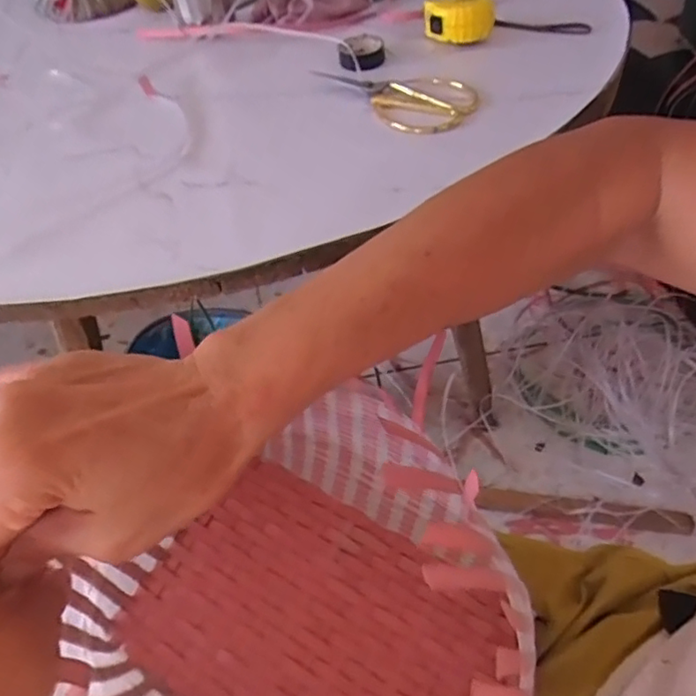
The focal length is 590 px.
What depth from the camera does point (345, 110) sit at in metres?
0.577

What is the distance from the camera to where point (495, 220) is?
253 millimetres

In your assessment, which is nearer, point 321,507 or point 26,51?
point 321,507

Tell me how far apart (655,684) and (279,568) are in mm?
253

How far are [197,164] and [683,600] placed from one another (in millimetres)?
511

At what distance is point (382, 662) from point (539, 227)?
1.040ft

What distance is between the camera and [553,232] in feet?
0.837

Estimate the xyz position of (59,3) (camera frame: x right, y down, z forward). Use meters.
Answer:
(-0.406, -0.486, 0.836)

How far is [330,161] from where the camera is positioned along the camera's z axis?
0.515m

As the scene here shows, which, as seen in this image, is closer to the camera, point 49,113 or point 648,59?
point 49,113

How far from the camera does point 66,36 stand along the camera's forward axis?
812 mm

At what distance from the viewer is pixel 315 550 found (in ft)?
1.475

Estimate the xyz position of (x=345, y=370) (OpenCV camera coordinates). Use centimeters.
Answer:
(-0.1, 0.9, 23.7)

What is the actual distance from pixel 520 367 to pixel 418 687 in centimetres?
72.4

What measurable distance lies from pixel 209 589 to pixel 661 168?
0.397m

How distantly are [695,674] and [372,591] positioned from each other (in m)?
0.234

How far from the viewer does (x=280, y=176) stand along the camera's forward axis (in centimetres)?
51.2

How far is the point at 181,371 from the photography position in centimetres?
23.3

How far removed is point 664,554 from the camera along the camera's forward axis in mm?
862

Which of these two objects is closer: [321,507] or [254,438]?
[254,438]

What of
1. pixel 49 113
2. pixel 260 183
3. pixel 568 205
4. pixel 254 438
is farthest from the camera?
pixel 49 113

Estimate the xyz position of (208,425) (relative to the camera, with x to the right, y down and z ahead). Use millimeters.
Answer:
(-50, 28, 218)

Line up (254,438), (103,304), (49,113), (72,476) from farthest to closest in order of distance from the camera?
(49,113), (103,304), (254,438), (72,476)
